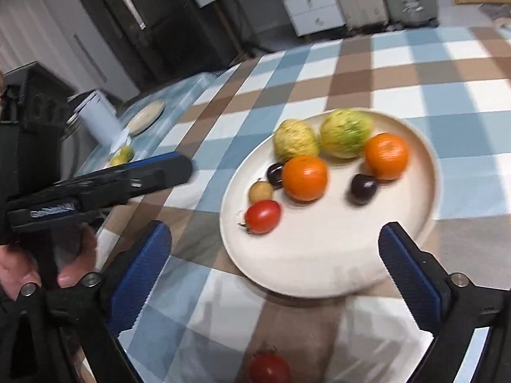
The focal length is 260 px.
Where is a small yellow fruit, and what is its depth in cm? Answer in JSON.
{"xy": [120, 154], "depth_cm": 71.2}
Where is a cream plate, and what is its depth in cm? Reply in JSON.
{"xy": [326, 267], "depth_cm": 18.6}
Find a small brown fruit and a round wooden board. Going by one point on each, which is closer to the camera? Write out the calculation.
Small brown fruit: at (260, 191), depth ≈ 24.4 cm
Round wooden board: at (143, 117), depth ≈ 91.3 cm
Compare the depths: 24.4 < 91.3
Closer to the camera: small brown fruit
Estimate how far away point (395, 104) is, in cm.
28.9
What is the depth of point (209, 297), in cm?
20.8
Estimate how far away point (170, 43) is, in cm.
205.3
